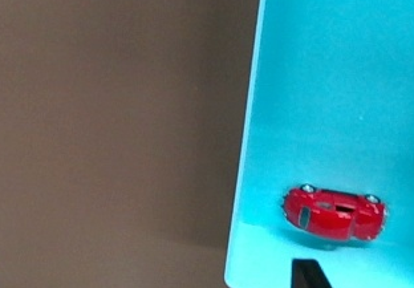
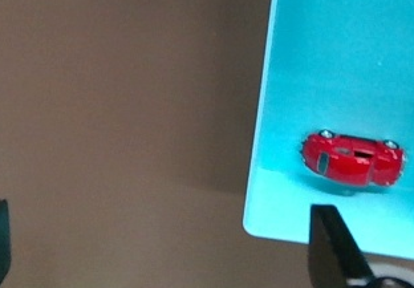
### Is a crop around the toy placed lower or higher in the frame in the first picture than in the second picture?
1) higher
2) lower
2) lower

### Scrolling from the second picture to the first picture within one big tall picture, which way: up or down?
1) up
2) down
1) up

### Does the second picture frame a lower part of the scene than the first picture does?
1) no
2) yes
2) yes

